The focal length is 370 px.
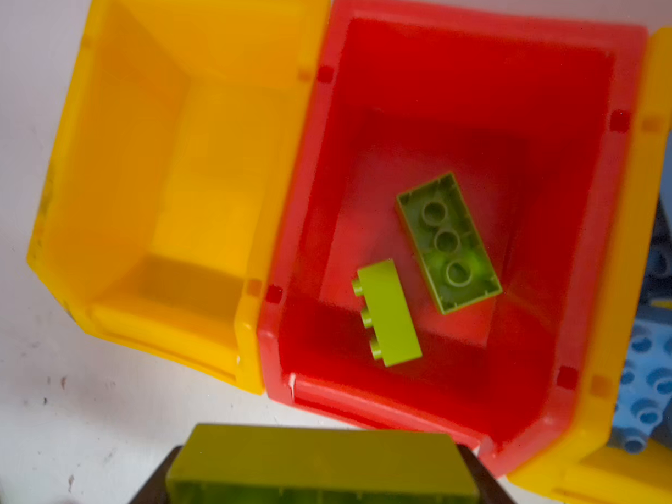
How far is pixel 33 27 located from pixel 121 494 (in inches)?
13.14

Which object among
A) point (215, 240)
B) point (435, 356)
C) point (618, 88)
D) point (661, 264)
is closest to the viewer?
point (618, 88)

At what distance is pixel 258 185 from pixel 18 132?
0.20 metres

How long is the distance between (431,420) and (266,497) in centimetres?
13.0

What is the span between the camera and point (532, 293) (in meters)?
0.17

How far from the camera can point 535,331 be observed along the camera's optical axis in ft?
0.52

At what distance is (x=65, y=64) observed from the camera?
0.27 m

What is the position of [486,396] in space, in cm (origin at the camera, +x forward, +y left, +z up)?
(19.5, -7.6, -7.0)

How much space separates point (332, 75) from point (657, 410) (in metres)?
0.20

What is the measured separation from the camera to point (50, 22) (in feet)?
0.90

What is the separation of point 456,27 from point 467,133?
0.257 ft

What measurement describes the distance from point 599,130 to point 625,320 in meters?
0.07

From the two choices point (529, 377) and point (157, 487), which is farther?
point (529, 377)

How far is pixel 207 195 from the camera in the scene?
0.24 m

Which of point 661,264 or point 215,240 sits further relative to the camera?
point 215,240

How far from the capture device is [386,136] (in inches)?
9.04

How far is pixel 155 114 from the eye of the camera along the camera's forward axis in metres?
0.22

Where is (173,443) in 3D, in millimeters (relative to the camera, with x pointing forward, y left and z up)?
(236, 108, -118)

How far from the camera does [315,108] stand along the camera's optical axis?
6.18 inches

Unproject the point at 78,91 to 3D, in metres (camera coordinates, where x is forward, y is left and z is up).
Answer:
(0.173, 0.126, 0.073)

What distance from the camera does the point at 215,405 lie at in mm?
234

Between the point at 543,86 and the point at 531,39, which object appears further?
the point at 543,86

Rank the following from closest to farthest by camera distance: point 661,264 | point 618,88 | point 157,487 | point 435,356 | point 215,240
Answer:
point 157,487
point 618,88
point 661,264
point 435,356
point 215,240
